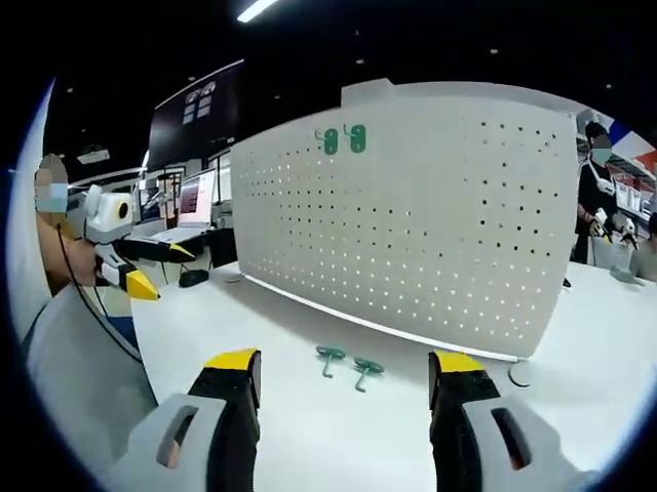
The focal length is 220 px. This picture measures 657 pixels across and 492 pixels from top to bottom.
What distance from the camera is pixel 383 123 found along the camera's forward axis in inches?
10.53

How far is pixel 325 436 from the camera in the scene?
16.8 cm

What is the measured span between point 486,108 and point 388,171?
0.171m

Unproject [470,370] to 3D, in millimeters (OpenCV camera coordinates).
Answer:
(56, 51, 71)

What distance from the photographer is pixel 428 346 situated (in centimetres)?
30.6

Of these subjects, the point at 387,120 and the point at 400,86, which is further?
the point at 400,86

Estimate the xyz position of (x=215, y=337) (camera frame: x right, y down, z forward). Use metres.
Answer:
(-0.225, 0.154, 0.319)

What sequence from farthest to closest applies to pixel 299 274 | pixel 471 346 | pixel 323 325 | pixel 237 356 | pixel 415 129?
1. pixel 299 274
2. pixel 323 325
3. pixel 471 346
4. pixel 415 129
5. pixel 237 356

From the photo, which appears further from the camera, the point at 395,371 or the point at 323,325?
the point at 323,325

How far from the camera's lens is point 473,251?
0.246 m

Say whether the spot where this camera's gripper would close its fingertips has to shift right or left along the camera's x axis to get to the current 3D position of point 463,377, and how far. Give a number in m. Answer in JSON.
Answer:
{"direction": "right", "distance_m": 0.038}

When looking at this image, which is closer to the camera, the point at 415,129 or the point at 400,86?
the point at 415,129

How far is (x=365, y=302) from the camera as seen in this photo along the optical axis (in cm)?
36.4

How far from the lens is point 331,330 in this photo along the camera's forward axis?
0.364 metres

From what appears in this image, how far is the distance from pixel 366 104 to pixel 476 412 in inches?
13.99

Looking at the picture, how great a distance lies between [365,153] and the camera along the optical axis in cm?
29.6

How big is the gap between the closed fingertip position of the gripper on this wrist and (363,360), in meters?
0.168

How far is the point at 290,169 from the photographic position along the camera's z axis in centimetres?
38.7

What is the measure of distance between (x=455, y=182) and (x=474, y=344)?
9.56 inches

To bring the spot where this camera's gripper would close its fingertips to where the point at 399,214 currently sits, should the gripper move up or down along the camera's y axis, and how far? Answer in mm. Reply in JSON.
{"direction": "up", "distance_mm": 107}

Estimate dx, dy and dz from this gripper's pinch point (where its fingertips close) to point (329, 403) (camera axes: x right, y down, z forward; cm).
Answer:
(-2.6, 12.8, 8.7)

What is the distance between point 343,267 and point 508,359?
329 mm

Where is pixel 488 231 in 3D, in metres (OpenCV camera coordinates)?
(0.187, -0.026, 0.230)

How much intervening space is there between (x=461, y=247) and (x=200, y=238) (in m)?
0.802

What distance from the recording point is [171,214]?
357.8cm

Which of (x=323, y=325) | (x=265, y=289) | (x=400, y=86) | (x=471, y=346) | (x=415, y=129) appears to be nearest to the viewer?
(x=415, y=129)

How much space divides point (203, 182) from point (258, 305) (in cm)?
64.4
